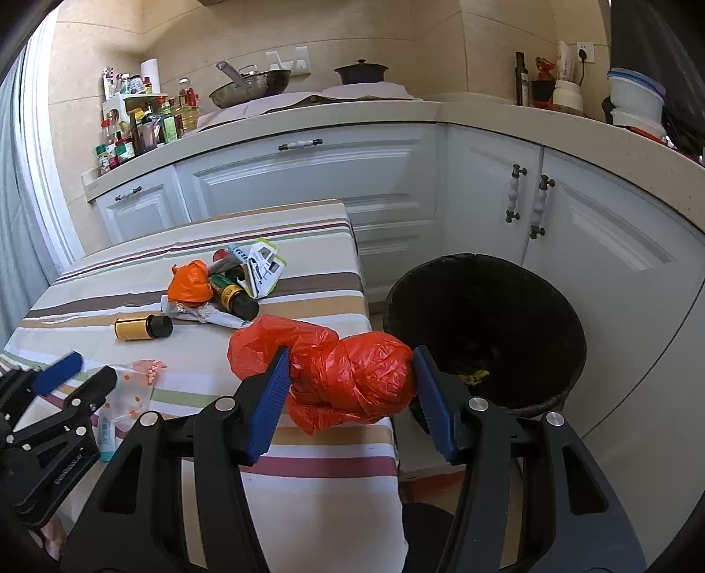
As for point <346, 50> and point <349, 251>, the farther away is point <346, 50>.
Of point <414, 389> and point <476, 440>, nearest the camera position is point <476, 440>.
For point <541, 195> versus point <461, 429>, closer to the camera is point <461, 429>.
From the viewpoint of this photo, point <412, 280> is 383 millimeters away.
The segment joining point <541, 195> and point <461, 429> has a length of 447 millimeters.
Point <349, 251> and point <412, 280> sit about 120 millimeters from each other.
